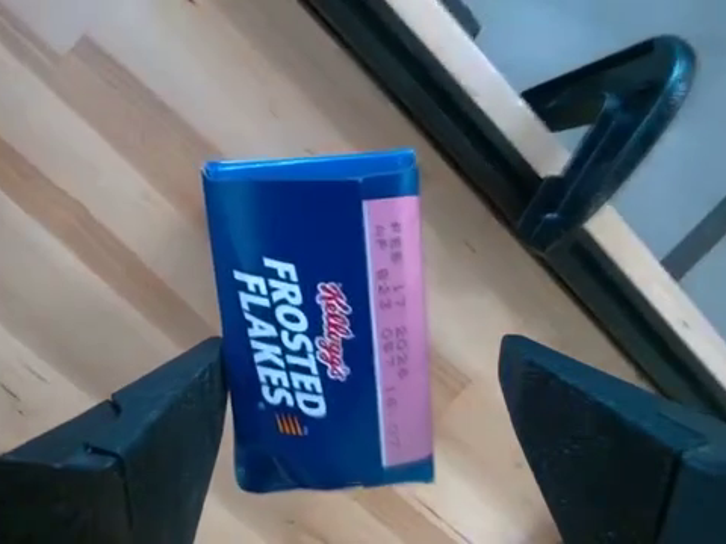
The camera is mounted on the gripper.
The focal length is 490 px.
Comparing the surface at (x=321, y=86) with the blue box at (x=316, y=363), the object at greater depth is the surface at (x=321, y=86).
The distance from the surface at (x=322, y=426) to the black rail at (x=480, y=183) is 6 inches.
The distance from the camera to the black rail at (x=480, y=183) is 8 inches.
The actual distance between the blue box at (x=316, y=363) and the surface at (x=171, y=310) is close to 5 inches.
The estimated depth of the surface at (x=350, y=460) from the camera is 4 inches.
